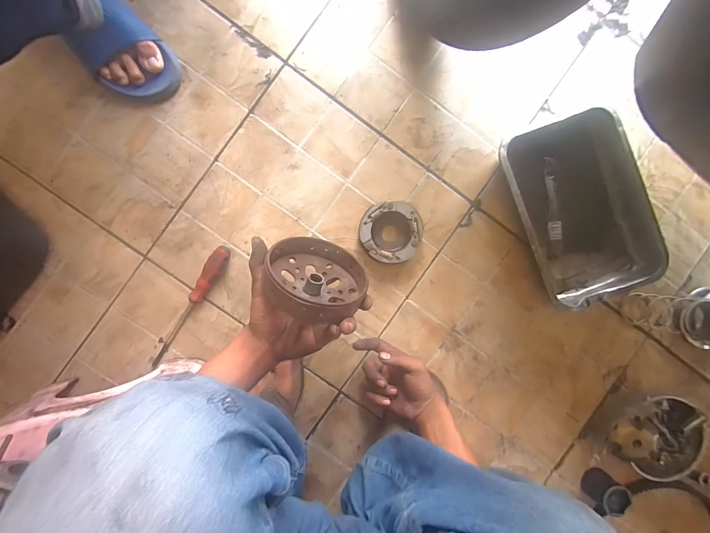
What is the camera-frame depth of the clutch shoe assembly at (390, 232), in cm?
52.7
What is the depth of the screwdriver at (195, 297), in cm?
51.0
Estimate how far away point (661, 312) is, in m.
0.491
